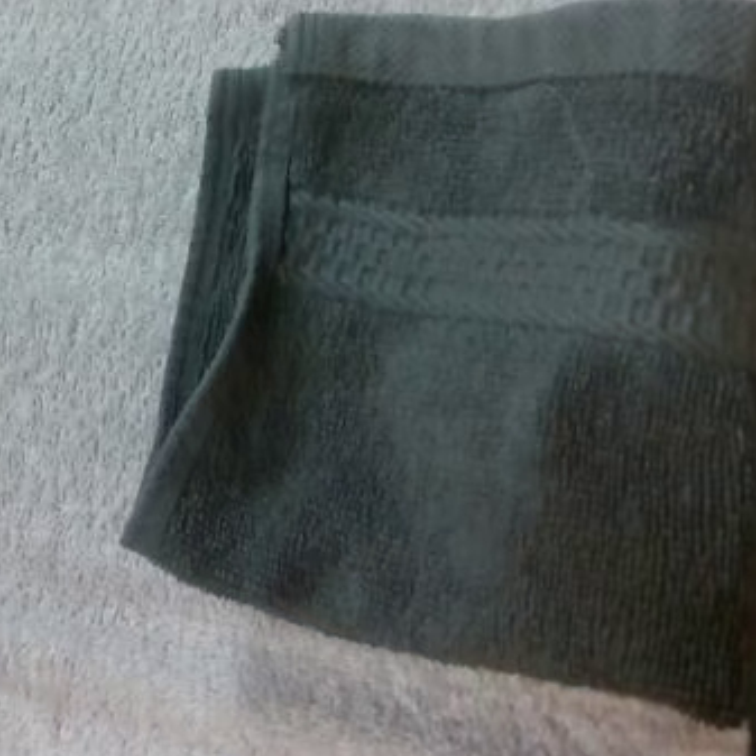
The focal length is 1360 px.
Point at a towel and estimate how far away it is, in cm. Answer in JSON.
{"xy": [474, 427], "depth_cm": 31.6}
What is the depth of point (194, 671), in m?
0.359
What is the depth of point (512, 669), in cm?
30.0
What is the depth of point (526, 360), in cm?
31.4
